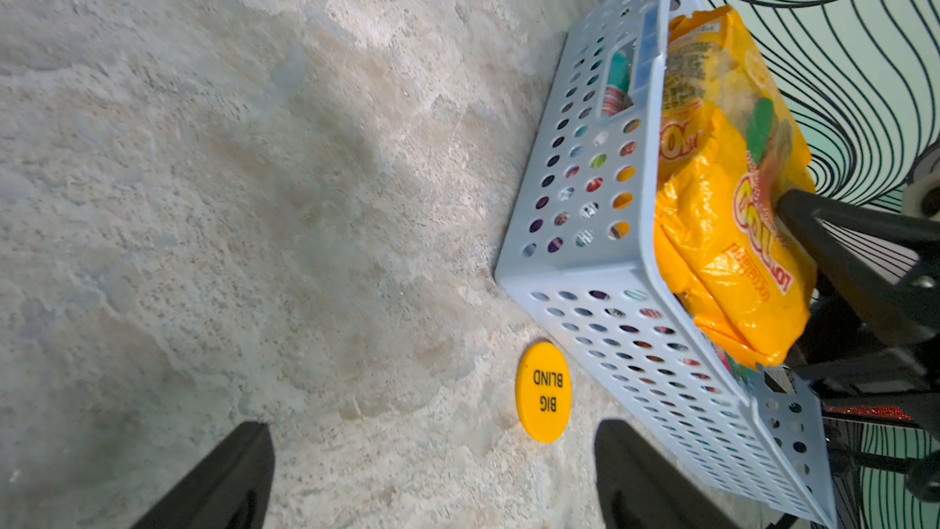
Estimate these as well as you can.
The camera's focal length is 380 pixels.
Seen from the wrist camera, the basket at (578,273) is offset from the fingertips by 6.2 centimeters right.
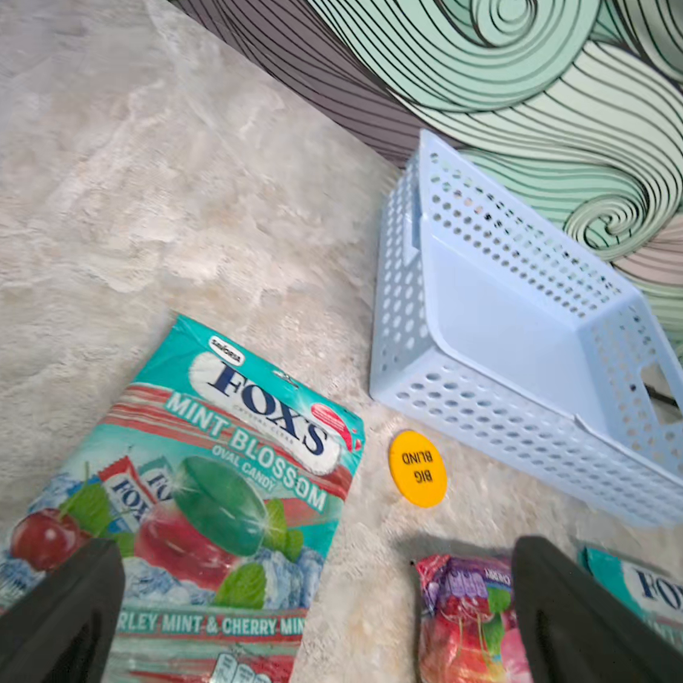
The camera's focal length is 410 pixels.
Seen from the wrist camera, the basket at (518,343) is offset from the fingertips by 22.2 centimeters right.
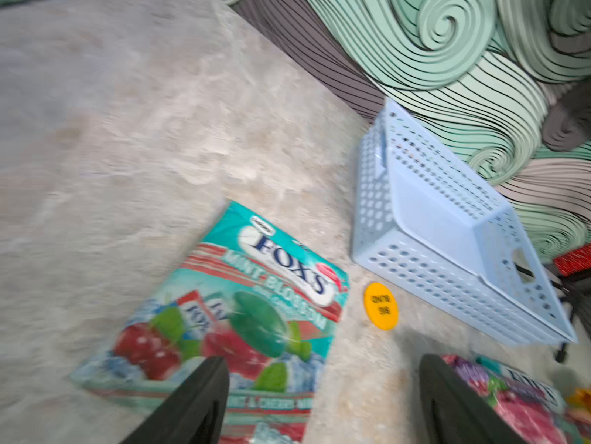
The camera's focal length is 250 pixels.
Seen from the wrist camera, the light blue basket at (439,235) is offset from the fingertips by 20.7 centimeters right.
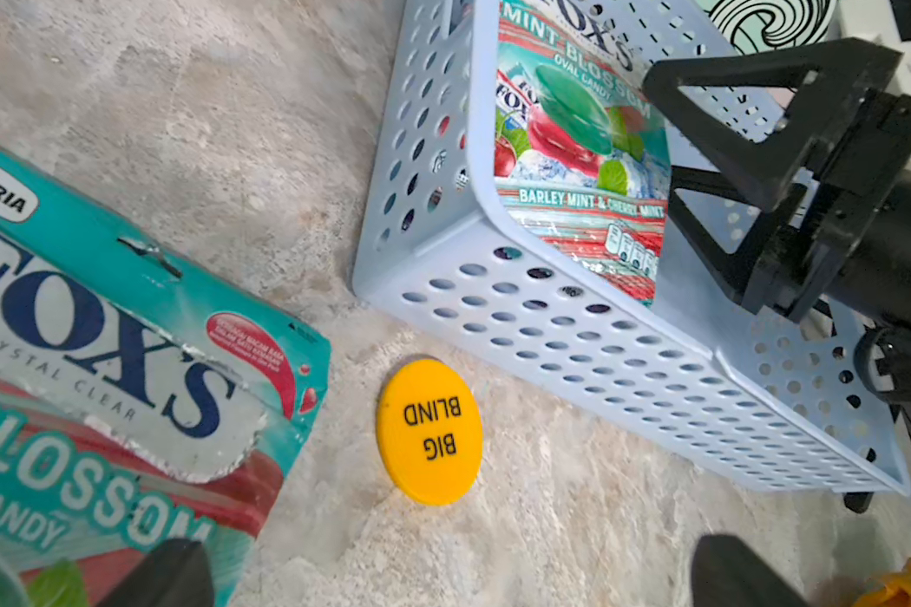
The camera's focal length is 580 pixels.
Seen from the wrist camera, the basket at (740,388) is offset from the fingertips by 11.9 centimeters right.
